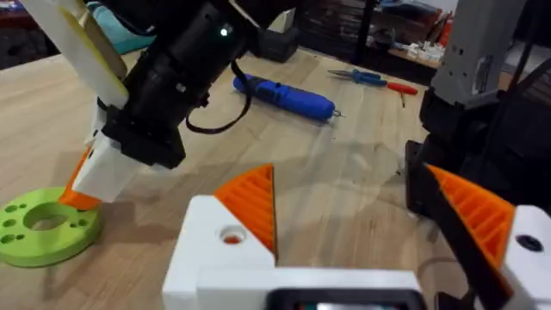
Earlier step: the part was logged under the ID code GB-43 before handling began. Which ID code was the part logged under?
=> The part was logged under the ID code GB-43.
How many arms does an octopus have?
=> Eight
So which is further, the screwdriver at (284, 95) or the point at (95, 156)?
=> screwdriver at (284, 95)
i need the depth for the point at (463, 76)
(in centimetres) No need to be exact. Just the number.
=> 35
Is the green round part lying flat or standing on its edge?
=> It is lying flat.
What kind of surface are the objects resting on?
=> A light wooden tabletop
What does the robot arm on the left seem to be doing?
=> It seems to be gripping or handling a green ring-shaped part.
